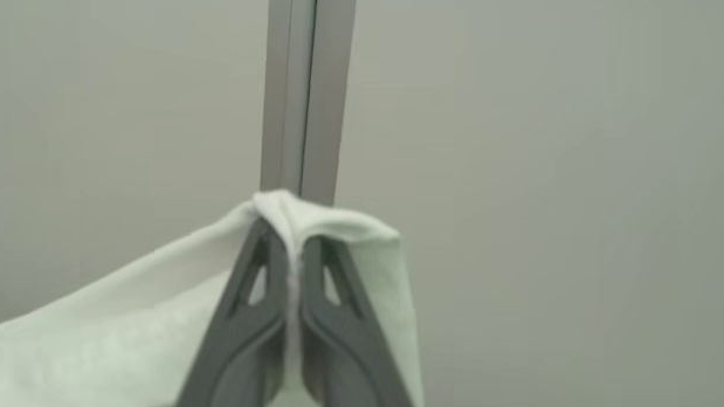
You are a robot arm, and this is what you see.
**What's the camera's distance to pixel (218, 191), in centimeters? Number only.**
50.6

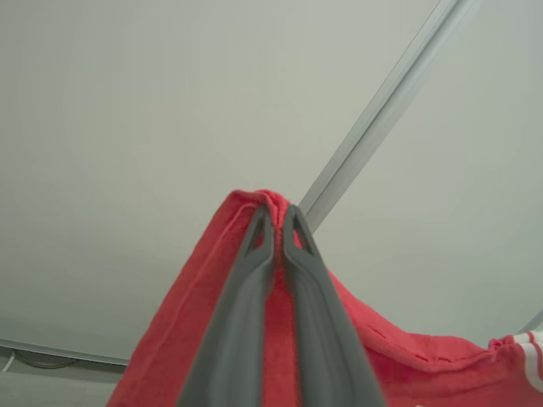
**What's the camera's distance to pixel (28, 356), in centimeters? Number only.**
51.6

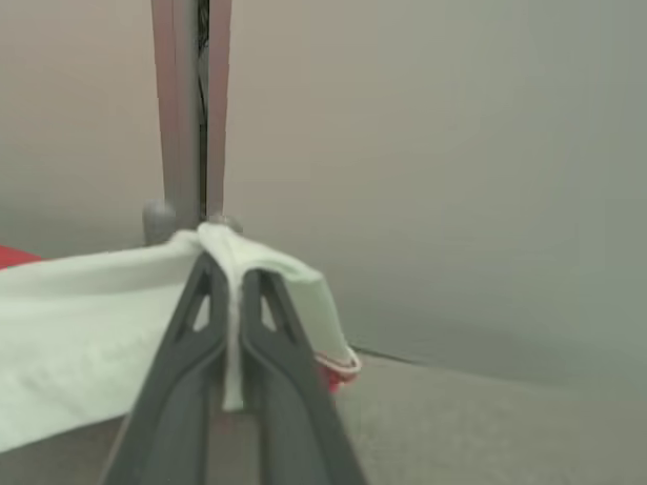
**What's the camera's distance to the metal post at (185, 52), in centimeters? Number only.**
42.5

